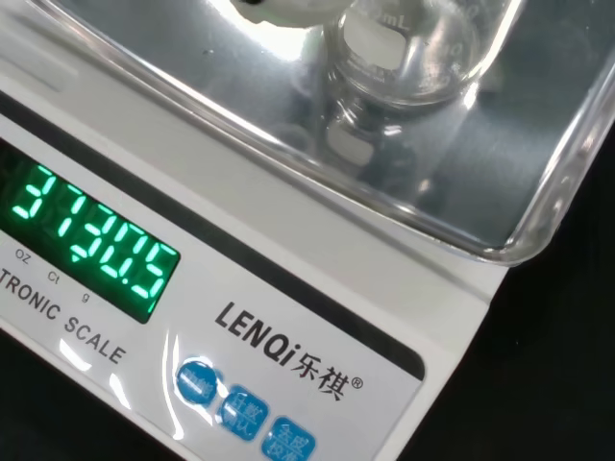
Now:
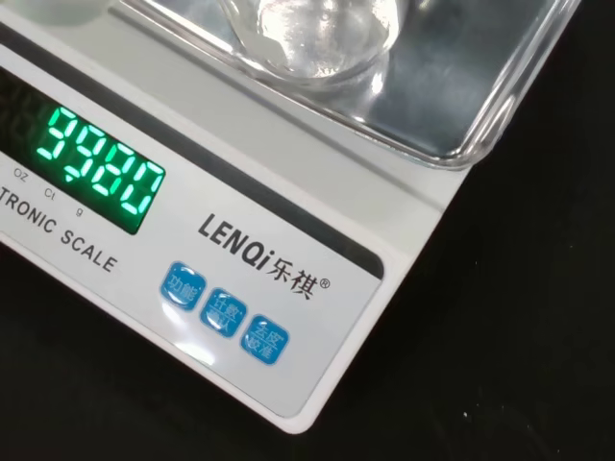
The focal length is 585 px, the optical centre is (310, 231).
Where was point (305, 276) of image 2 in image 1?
[334, 373]
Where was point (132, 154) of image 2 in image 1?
[144, 233]
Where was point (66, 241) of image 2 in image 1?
[70, 329]
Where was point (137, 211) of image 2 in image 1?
[149, 295]
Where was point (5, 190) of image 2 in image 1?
[5, 272]
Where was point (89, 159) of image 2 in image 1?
[98, 239]
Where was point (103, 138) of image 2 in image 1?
[113, 216]
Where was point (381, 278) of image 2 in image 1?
[421, 378]
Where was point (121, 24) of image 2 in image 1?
[135, 96]
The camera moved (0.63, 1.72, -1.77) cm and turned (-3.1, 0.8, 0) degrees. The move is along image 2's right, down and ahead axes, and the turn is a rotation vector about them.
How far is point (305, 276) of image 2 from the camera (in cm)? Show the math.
Match in image 1: (334, 373)
Lens distortion: small
Corrected for the turn = (334, 373) rotated by (3.1, -0.8, 0) degrees = (326, 340)
Shift in y = 340 − 276 = 64 px
Pixels from centre = 340 − 231 = 109 px
Depth = (focal length × move down − pixels from centre × move ahead) ÷ shift = (585 × 1.72 − 109 × (-1.77)) ÷ 64 = (1006.2 − (-192.93)) ÷ 64 = 1199.13 ÷ 64 = 18.7 cm
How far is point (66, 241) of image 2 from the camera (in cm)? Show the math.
Match in image 1: (70, 329)
Lens distortion: small
Corrected for the turn = (70, 329) rotated by (3.1, -0.8, 0) degrees = (62, 297)
Shift in y = 297 − 241 = 56 px
Pixels from centre = 297 − 231 = 66 px
Depth = (focal length × move down − pixels from centre × move ahead) ÷ shift = (585 × 1.72 − 66 × (-1.77)) ÷ 56 = (1006.2 − (-116.82)) ÷ 56 = 1123.02 ÷ 56 = 20.1 cm
